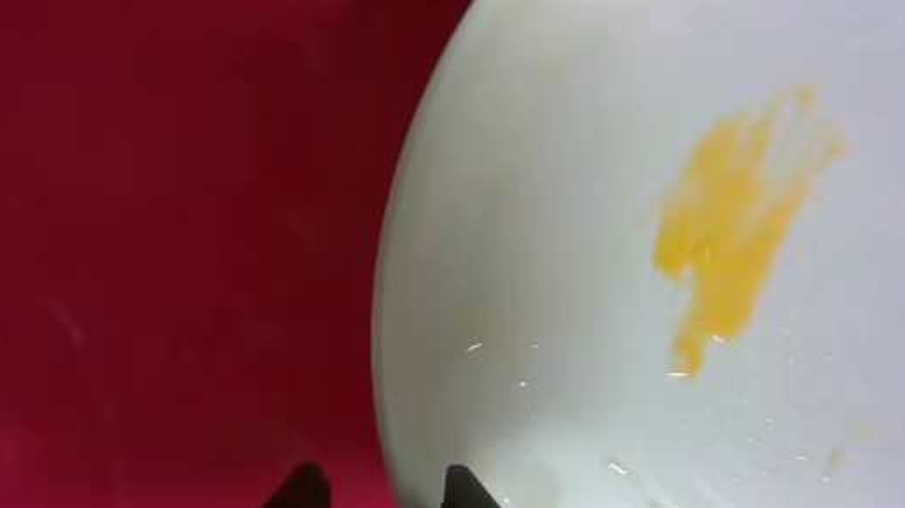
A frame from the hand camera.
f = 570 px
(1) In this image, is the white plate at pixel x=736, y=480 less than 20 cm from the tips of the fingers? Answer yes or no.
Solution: yes
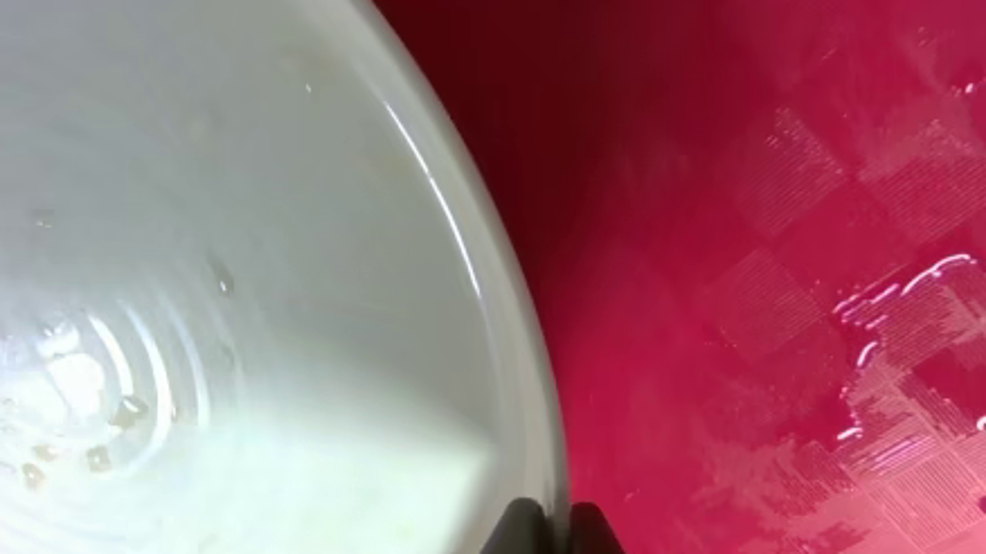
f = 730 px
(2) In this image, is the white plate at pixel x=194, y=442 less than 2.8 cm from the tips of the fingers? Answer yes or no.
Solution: no
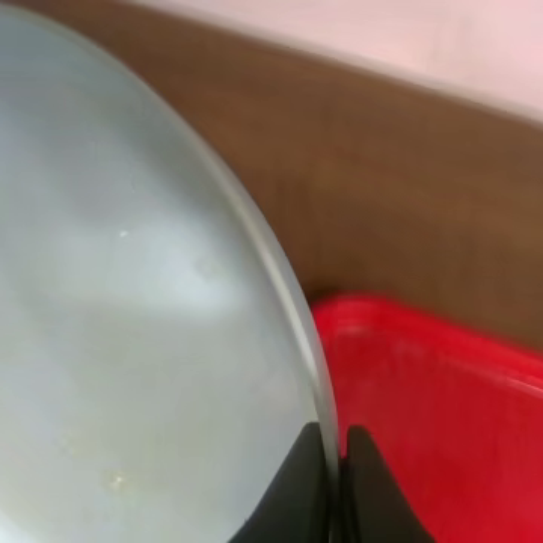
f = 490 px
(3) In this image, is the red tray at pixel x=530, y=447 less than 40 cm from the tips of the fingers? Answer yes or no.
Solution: yes
